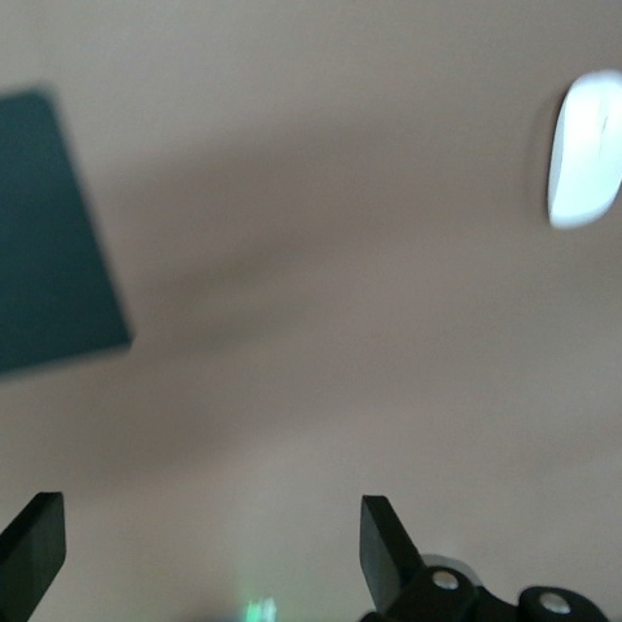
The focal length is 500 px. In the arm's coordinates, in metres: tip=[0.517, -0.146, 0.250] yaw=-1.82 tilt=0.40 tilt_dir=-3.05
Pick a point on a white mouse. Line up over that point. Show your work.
White mouse: at (594, 132)
Where the gripper would land: (184, 250)
Error right in the image ≈ 0.317 m
Error up in the image ≈ 0.081 m
Image right, in the arm's axes = (cos(yaw), sin(yaw)) = (cos(-1.82), sin(-1.82)) = (-0.247, -0.969)
Image up, in the arm's axes = (-sin(yaw), cos(yaw)) = (0.969, -0.247)
Move = error right × image right + error up × image up = 0.317 × (-0.247, -0.969) + 0.081 × (0.969, -0.247) = (0.000, -0.327) m
New position = tip + move = (0.517, -0.146) + (0.000, -0.327) = (0.517, -0.473) m
Distance to move = √(0.000² + (-0.327)²) = 0.327 m
Lined up before moving (within 0.02 m)? 0.327 ≥ 0.02, so no
